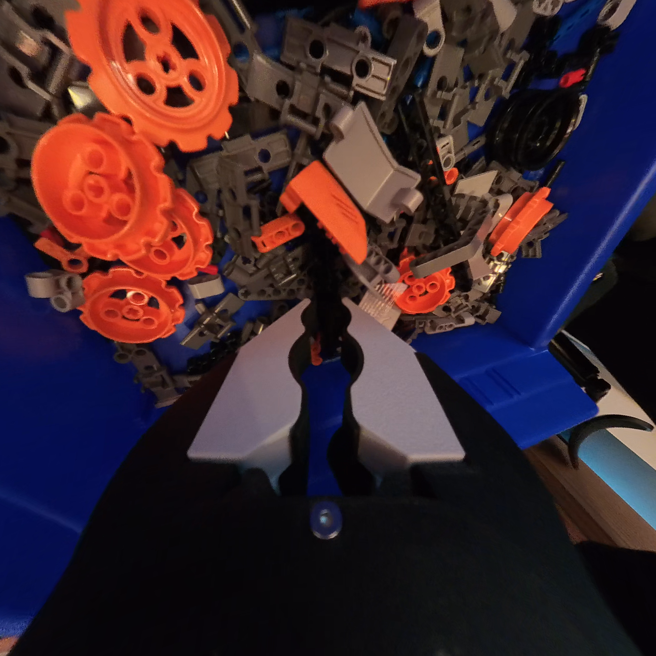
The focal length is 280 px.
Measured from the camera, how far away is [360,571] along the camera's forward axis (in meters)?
0.04

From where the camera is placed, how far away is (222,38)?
0.261 feet

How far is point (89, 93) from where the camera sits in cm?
8.3

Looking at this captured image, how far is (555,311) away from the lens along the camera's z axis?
0.19 m

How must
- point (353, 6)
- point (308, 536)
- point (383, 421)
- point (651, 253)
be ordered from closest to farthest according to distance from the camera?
1. point (308, 536)
2. point (383, 421)
3. point (353, 6)
4. point (651, 253)

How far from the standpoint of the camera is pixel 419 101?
10.7 cm

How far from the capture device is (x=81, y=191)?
8.2 cm

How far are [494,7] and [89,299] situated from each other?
184 mm

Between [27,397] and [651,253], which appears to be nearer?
[27,397]

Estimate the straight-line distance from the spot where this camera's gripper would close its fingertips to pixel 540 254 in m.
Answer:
0.15

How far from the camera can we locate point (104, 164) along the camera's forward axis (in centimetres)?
7.9

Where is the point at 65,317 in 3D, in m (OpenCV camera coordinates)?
(-0.106, -0.004, 0.112)

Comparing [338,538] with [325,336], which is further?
[325,336]

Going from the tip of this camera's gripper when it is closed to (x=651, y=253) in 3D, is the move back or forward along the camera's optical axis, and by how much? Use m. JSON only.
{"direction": "forward", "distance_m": 0.086}

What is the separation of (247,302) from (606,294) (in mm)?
337

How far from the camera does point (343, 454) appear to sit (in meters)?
0.15

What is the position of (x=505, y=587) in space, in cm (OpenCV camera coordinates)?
(2.7, 3.9, 4.1)

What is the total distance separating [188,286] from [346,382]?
112 mm

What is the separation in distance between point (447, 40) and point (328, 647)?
6.73 inches

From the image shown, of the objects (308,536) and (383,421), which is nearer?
(308,536)

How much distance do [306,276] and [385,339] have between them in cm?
6.1

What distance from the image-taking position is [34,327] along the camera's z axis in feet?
0.32

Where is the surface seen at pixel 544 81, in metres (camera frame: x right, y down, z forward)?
(0.106, -0.121, 0.135)

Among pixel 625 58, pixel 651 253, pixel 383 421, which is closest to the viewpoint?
pixel 383 421

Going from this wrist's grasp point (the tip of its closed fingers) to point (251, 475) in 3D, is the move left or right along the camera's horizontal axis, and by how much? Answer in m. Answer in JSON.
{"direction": "left", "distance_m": 0.016}

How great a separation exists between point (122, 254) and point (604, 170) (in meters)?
0.23

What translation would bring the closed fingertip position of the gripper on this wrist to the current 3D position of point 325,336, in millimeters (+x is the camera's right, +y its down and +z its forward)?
(-2, 20, 7)
